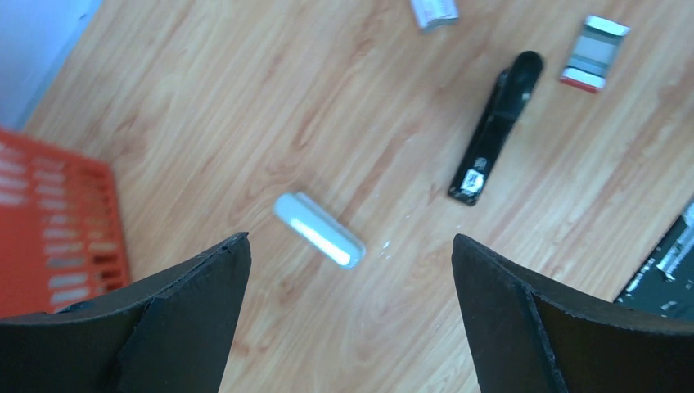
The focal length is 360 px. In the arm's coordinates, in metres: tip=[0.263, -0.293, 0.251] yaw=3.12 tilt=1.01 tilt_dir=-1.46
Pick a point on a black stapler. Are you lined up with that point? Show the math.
Black stapler: at (516, 79)
Going straight down, the gripper lands at: (395, 238)
Offset right in the image ≈ 0.114 m
Offset up in the image ≈ 0.144 m
Image right, in the arm's axes = (cos(yaw), sin(yaw)) = (cos(3.12), sin(3.12)) = (-1.000, 0.022)
Image up, in the arm's axes = (-sin(yaw), cos(yaw)) = (-0.022, -1.000)
Move = offset right × image right + offset up × image up = 0.114 × (-1.000, 0.022) + 0.144 × (-0.022, -1.000) = (-0.117, -0.141) m
New position = tip + move = (0.263, -0.293) + (-0.117, -0.141) = (0.146, -0.434) m
Length of the move = √((-0.117)² + (-0.141)²) = 0.183 m
Lined up (within 0.02 m)? 0.183 ≥ 0.02, so no
